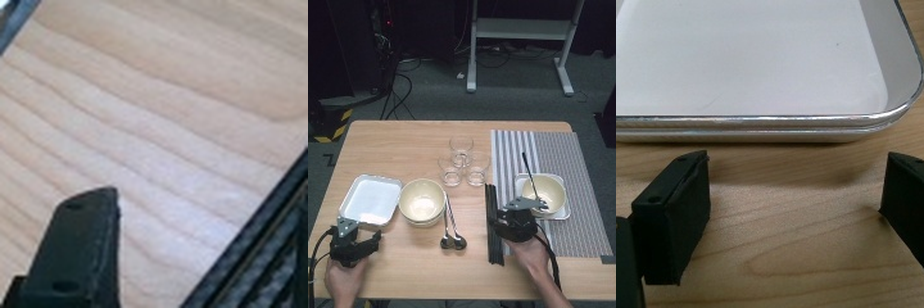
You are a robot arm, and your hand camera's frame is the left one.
Depth estimate for the surface at <291, 95>, please.
18.3 cm.

Let me know the depth of the surface at <232, 27>.
20.2 cm.

What is the true 3D distance from the surface at <232, 27> to the surface at <291, 95>?
3.3 cm.

the surface at <45, 10> vs the surface at <151, 271>, which is further away
The surface at <45, 10>.

Who's farther from the camera here, the surface at <83, 57> or the surface at <51, 177>?
The surface at <83, 57>.

please estimate depth for the surface at <68, 48>
20.6 cm.

In three-dimensional space, how far apart are the surface at <83, 57> and the surface at <51, 177>?
4.6 cm.

